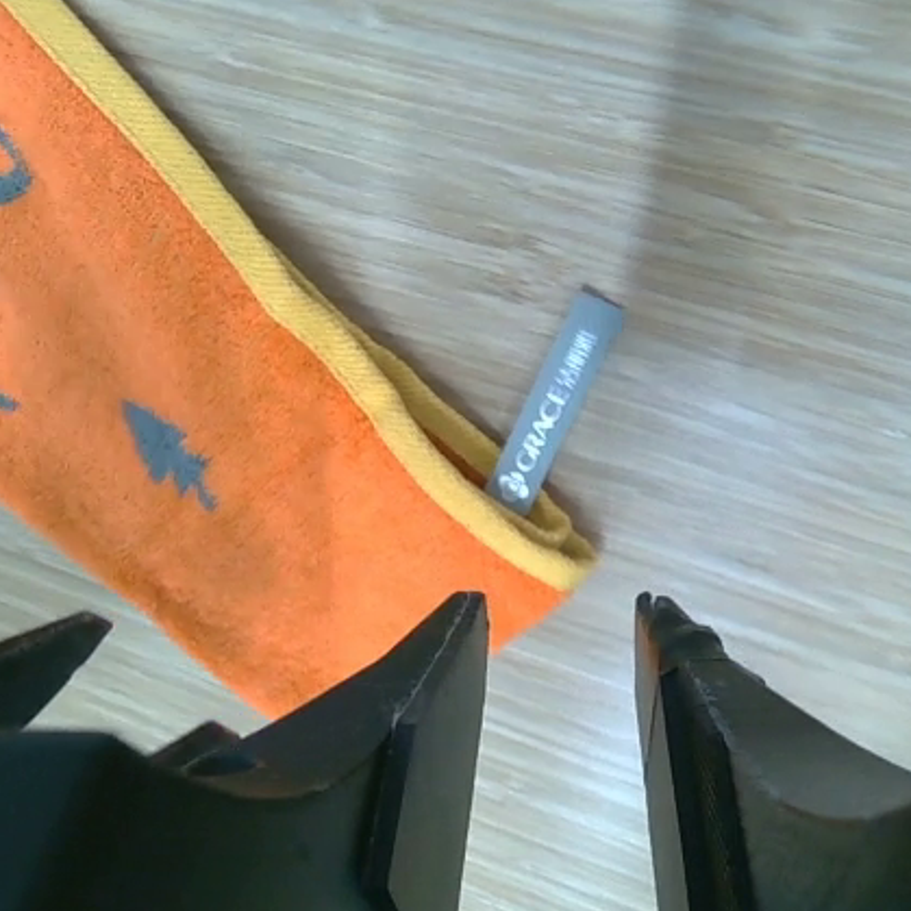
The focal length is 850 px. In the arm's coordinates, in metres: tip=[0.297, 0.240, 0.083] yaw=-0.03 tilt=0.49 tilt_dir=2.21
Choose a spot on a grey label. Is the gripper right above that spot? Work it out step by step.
Grey label: pixel (592, 327)
Going straight down, the gripper lands at: (650, 452)
Offset right in the picture ~ -0.014 m
Offset up in the picture ~ 0.031 m
Picture right, in the arm's axes = (cos(yaw), sin(yaw)) = (cos(-0.03), sin(-0.03)) = (1.000, -0.030)
Picture up, in the arm's axes = (-sin(yaw), cos(yaw)) = (0.030, 1.000)
Move = offset right * picture right + offset up * picture up = -0.014 * (1.000, -0.030) + 0.031 * (0.030, 1.000) = (-0.013, 0.031) m
Goal = tip + move = (0.297, 0.240) + (-0.013, 0.031) = (0.284, 0.271) m
Distance to move = sqrt((-0.013)**2 + 0.031**2) = 0.034 m
Lined up (within 0.02 m)? 0.034 >= 0.02, so no
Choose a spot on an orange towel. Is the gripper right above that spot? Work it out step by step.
Orange towel: pixel (94, 331)
Going straight down, the gripper lands at: (650, 452)
Offset right in the picture ~ -0.150 m
Offset up in the picture ~ 0.019 m
Picture right, in the arm's axes = (cos(yaw), sin(yaw)) = (cos(-0.03), sin(-0.03)) = (1.000, -0.030)
Picture up, in the arm's axes = (-sin(yaw), cos(yaw)) = (0.030, 1.000)
Move = offset right * picture right + offset up * picture up = -0.150 * (1.000, -0.030) + 0.019 * (0.030, 1.000) = (-0.149, 0.024) m
Goal = tip + move = (0.297, 0.240) + (-0.149, 0.024) = (0.148, 0.264) m
Distance to move = sqrt((-0.149)**2 + 0.024**2) = 0.151 m
Lined up (within 0.02 m)? 0.151 >= 0.02, so no
